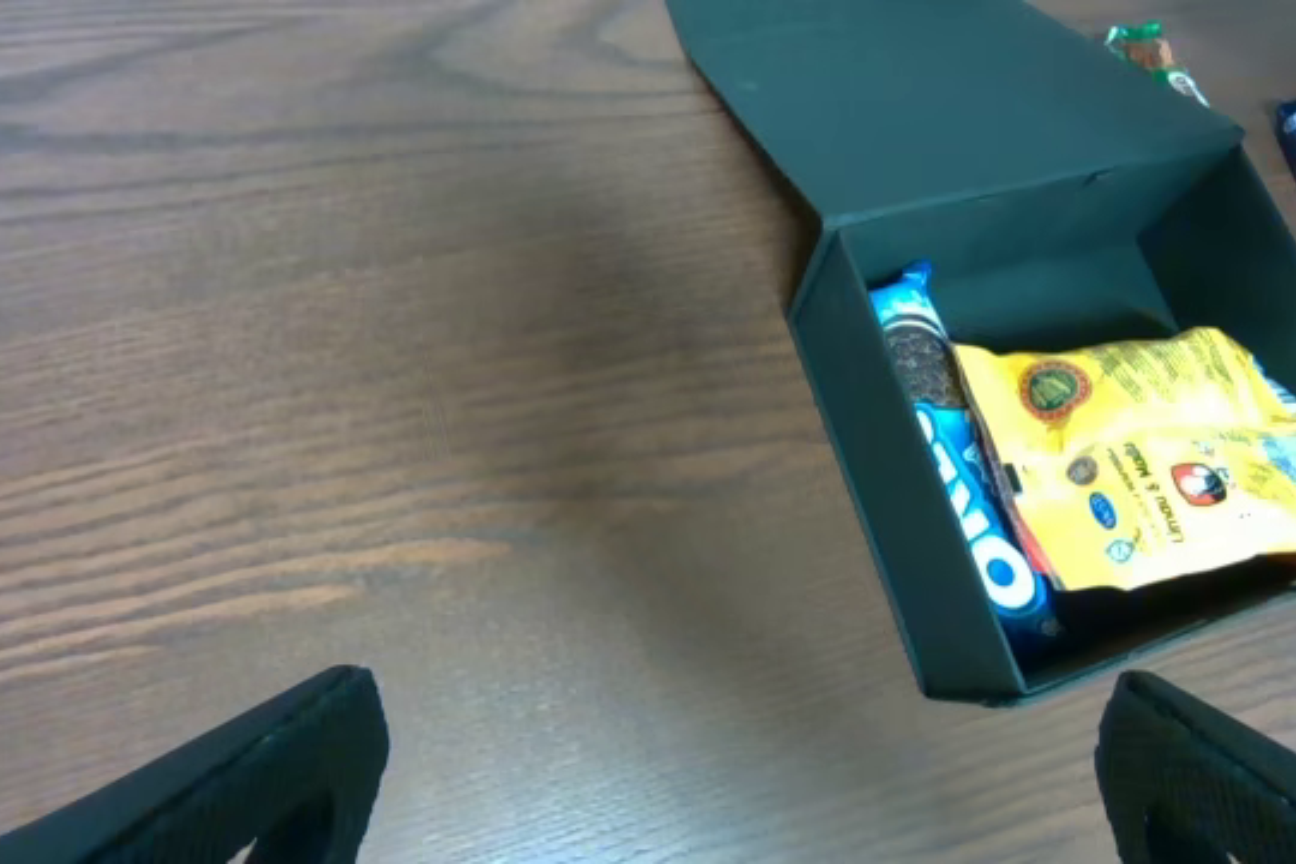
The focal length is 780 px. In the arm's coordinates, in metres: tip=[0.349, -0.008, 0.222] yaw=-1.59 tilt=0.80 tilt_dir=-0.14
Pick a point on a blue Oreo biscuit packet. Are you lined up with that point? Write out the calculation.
Blue Oreo biscuit packet: at (903, 301)
Spot straight below the gripper: (655, 705)
Offset right in the image ≈ 0.094 m
Offset up in the image ≈ 0.162 m
Image right, in the arm's axes = (cos(yaw), sin(yaw)) = (cos(-1.59), sin(-1.59)) = (-0.019, -1.000)
Image up, in the arm's axes = (-sin(yaw), cos(yaw)) = (1.000, -0.019)
Move = offset right × image right + offset up × image up = 0.094 × (-0.019, -1.000) + 0.162 × (1.000, -0.019) = (0.160, -0.097) m
Goal = tip + move = (0.349, -0.008) + (0.160, -0.097) = (0.509, -0.105) m
Length of the move = √(0.160² + (-0.097)²) = 0.187 m
Lined up (within 0.02 m)? 0.187 ≥ 0.02, so no
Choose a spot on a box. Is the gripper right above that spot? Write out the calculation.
Box: at (982, 147)
Spot straight below the gripper: (655, 705)
Offset right in the image ≈ 0.126 m
Offset up in the image ≈ 0.226 m
Image right, in the arm's axes = (cos(yaw), sin(yaw)) = (cos(-1.59), sin(-1.59)) = (-0.019, -1.000)
Image up, in the arm's axes = (-sin(yaw), cos(yaw)) = (1.000, -0.019)
Move = offset right × image right + offset up × image up = 0.126 × (-0.019, -1.000) + 0.226 × (1.000, -0.019) = (0.224, -0.130) m
Goal = tip + move = (0.349, -0.008) + (0.224, -0.130) = (0.573, -0.138) m
Length of the move = √(0.224² + (-0.130)²) = 0.259 m
Lined up (within 0.02 m)? 0.259 ≥ 0.02, so no
